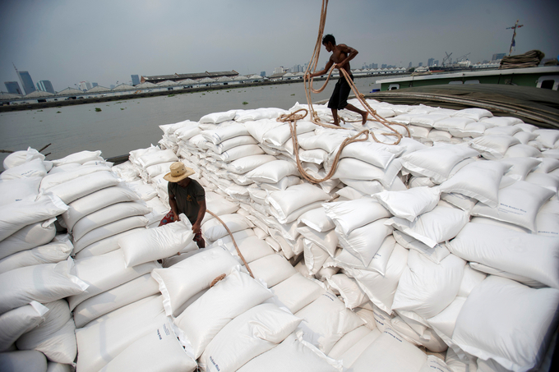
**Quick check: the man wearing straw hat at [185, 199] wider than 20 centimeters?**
yes

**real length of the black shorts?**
58 centimeters

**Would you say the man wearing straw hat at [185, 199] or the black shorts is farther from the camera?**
the black shorts

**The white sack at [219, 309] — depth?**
216 centimeters

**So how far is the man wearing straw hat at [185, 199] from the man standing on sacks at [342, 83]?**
288 centimeters

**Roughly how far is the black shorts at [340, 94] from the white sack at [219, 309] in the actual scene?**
342 centimeters

